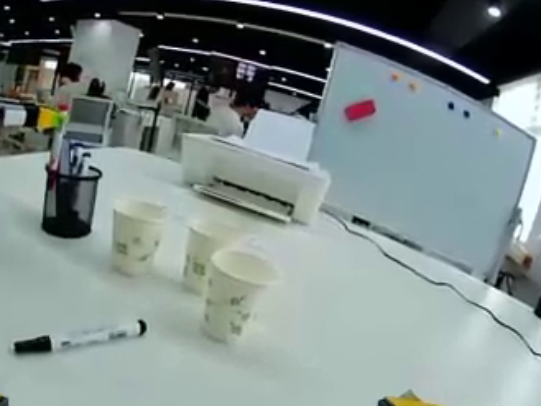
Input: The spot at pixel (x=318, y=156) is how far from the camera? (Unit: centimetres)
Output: 126.1 centimetres
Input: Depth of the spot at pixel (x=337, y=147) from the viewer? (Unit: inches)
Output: 49.0 inches
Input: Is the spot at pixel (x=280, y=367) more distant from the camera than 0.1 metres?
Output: yes
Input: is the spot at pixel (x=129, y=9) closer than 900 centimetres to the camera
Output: yes
